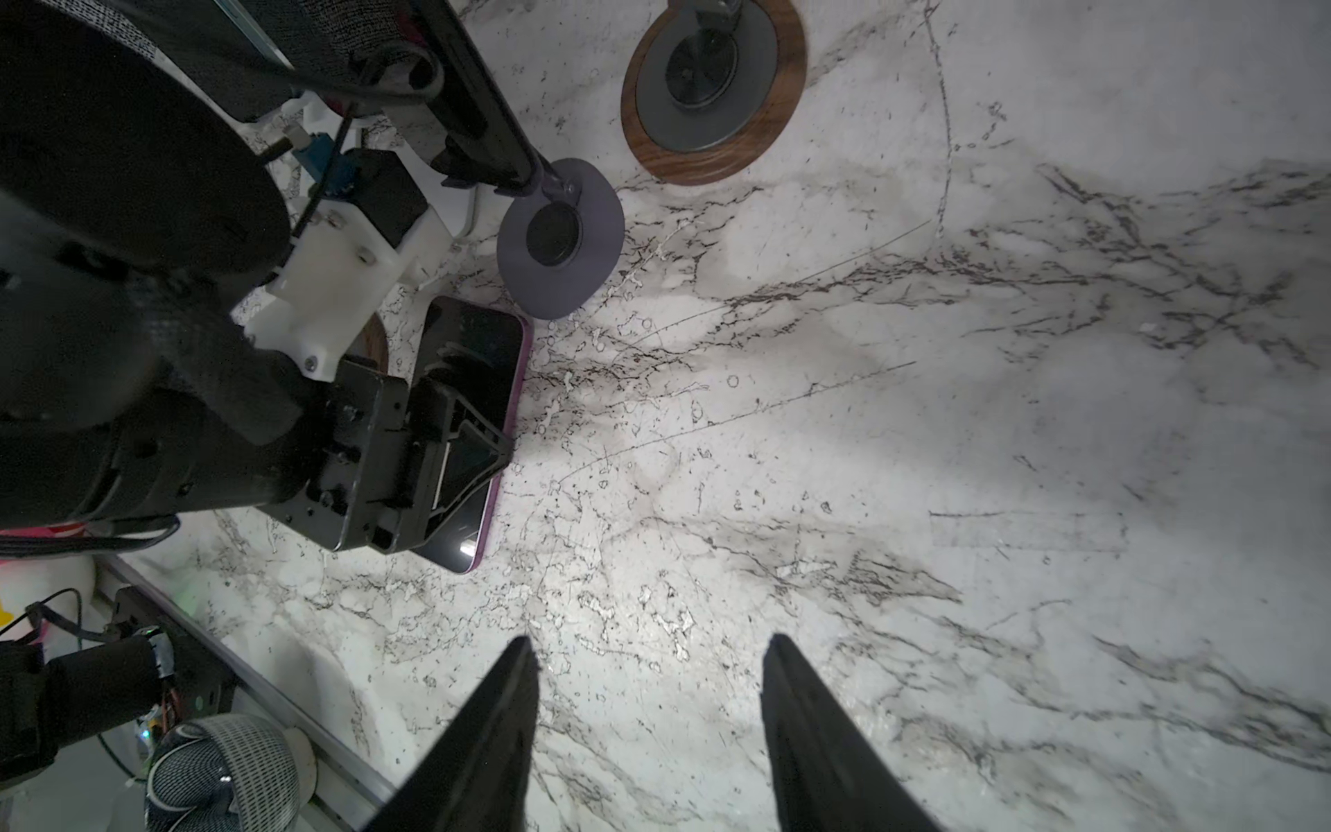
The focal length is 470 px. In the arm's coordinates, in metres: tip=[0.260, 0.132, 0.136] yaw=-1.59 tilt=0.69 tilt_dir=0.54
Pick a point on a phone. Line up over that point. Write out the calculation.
Phone: pixel (498, 347)
Where the gripper would land: (763, 555)
Offset right in the image ≈ -0.151 m
Offset up in the image ≈ 0.101 m
Image right, in the arm's axes = (cos(yaw), sin(yaw)) = (cos(-1.59), sin(-1.59)) = (-0.019, -1.000)
Image up, in the arm's axes = (-sin(yaw), cos(yaw)) = (1.000, -0.019)
Move = offset right × image right + offset up × image up = -0.151 × (-0.019, -1.000) + 0.101 × (1.000, -0.019) = (0.104, 0.149) m
Goal = tip + move = (0.260, 0.132) + (0.104, 0.149) = (0.364, 0.281) m
Length of the move = √(0.104² + 0.149²) = 0.182 m
Lined up to begin with (within 0.02 m)? 0.182 ≥ 0.02, so no
